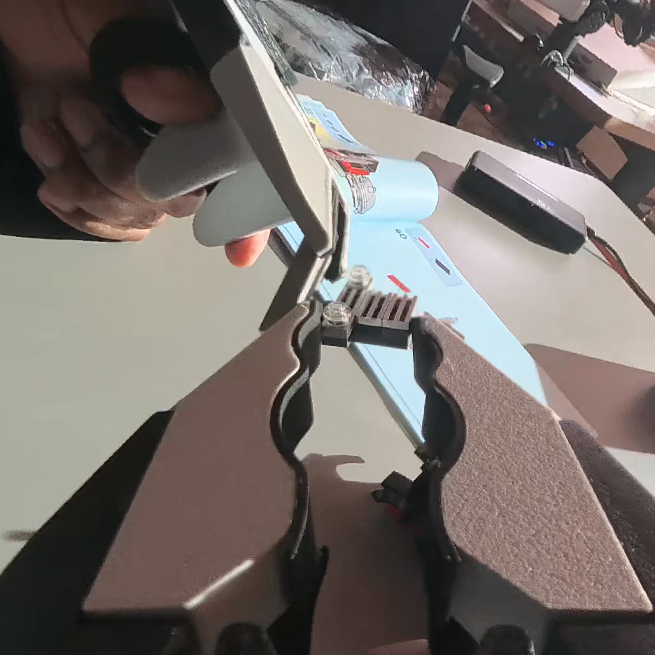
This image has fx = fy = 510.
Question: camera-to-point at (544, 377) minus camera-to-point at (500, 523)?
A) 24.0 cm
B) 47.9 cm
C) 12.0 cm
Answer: A

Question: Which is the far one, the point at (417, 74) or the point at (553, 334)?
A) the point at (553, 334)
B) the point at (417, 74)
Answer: B

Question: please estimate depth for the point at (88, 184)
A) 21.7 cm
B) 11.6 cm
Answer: A

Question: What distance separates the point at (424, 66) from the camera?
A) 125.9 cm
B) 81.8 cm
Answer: A

